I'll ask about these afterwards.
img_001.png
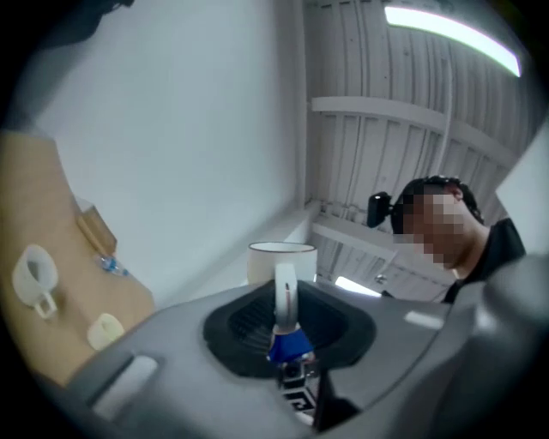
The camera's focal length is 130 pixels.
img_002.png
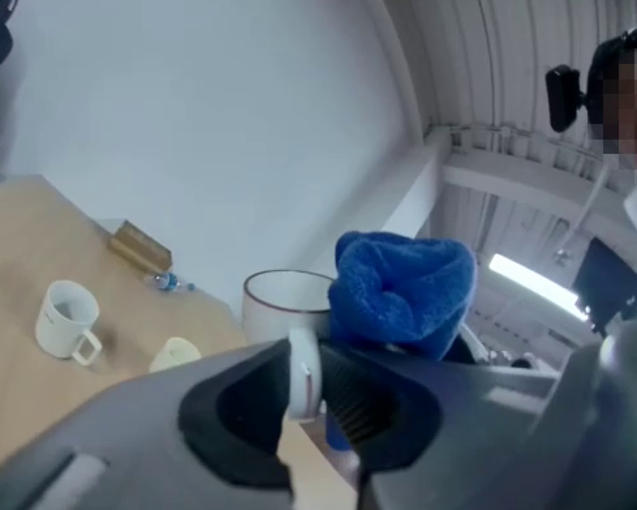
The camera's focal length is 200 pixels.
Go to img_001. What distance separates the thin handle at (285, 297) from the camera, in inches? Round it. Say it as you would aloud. four inches
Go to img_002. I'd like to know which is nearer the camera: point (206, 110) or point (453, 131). point (206, 110)
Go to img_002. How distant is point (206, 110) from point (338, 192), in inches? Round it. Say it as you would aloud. thirty-two inches
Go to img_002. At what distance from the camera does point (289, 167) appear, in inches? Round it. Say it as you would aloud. thirty-five inches
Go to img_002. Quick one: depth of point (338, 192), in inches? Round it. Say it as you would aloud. forty-six inches
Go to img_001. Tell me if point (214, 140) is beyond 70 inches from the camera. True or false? false
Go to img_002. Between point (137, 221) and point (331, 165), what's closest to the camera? point (137, 221)
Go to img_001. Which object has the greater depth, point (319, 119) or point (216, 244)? point (319, 119)
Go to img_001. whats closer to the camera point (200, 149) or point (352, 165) point (200, 149)
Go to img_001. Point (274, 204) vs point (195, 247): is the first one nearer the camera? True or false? false
